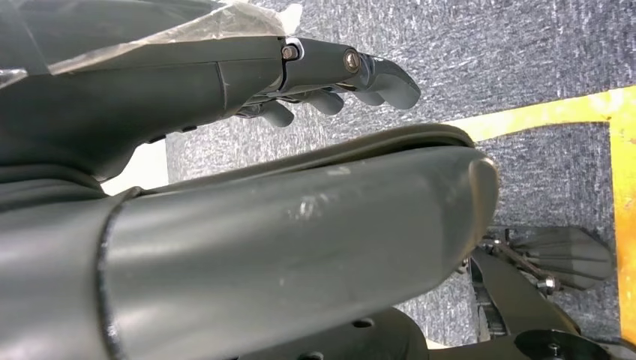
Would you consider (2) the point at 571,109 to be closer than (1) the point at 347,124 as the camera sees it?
Yes

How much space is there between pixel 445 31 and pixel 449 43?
0.085 ft

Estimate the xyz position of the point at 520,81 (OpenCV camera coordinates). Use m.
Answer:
(0.332, -0.158, 0.527)

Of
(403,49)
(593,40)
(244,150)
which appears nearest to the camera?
(593,40)

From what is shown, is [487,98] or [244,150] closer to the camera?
[487,98]

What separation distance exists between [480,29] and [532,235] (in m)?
0.361

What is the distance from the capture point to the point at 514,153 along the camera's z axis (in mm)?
545

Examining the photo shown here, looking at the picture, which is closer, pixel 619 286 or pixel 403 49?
pixel 619 286

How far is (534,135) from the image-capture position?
0.523 m

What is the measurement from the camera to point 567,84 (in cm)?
48.6

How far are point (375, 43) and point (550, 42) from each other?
1.053 ft

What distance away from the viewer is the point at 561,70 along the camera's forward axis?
48.9cm

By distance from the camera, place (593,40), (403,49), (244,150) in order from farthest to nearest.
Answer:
(244,150) > (403,49) > (593,40)

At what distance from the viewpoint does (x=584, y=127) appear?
1.565 feet

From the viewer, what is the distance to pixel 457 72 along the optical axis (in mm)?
589

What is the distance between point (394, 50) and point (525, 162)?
1.083 ft

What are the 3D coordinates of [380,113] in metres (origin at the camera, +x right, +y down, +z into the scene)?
(0.137, -0.142, 0.718)

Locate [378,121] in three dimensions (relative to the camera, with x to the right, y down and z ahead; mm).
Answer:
(134, -126, 724)

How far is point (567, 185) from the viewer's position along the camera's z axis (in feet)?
1.631

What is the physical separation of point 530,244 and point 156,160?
4.894ft

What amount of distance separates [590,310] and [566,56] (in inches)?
15.40

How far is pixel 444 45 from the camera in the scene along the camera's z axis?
0.601 meters

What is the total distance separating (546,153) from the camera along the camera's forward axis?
513 mm
